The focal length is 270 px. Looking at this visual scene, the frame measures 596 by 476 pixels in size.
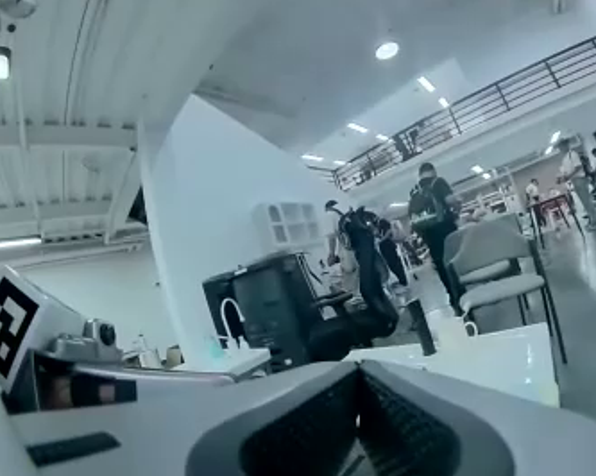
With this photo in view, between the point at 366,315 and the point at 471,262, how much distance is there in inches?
29.05

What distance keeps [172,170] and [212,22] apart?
117.0cm

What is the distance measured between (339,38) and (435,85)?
2637 mm

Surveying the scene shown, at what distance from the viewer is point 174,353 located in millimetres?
2754

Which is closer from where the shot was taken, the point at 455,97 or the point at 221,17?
the point at 221,17

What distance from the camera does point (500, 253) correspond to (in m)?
1.280

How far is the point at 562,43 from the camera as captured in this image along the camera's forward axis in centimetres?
308.3

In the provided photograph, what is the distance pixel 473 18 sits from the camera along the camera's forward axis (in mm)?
4046

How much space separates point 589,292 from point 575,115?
5118 millimetres

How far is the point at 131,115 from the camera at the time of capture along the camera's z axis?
2.207 metres

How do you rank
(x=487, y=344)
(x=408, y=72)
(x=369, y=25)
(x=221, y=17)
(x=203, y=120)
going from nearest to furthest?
(x=487, y=344)
(x=221, y=17)
(x=203, y=120)
(x=369, y=25)
(x=408, y=72)

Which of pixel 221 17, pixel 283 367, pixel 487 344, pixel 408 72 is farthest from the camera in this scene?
pixel 408 72

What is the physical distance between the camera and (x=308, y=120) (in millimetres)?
7077

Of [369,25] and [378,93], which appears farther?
[378,93]

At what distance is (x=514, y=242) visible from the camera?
3.947 ft

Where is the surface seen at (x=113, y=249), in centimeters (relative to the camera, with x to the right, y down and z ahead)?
(-327.8, 21.0, 456.2)

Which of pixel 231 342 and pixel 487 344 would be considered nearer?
pixel 487 344

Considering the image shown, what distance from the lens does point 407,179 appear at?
595.0 cm

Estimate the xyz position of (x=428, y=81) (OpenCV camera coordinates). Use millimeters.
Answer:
(3079, -3960, 5578)

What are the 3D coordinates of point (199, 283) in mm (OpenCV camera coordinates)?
(-740, 337, 2033)

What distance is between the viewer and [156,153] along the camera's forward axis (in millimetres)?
2130

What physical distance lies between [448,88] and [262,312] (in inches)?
257.10

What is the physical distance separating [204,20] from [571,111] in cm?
643.0
